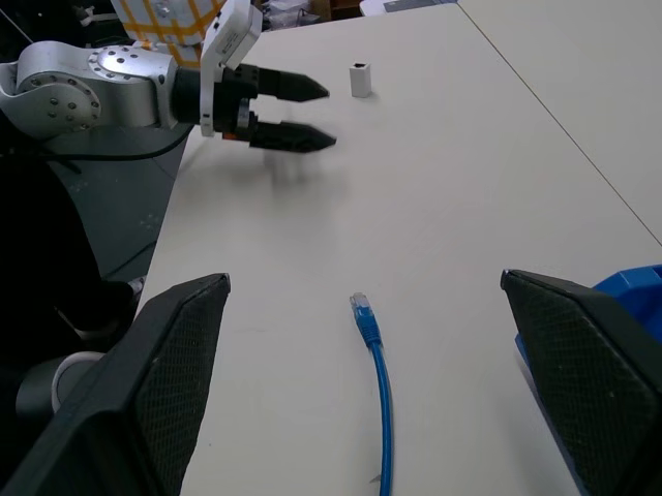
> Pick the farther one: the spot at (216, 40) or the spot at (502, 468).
spot at (216, 40)
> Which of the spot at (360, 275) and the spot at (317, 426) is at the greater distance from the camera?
spot at (360, 275)
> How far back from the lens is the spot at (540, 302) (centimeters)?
8.7
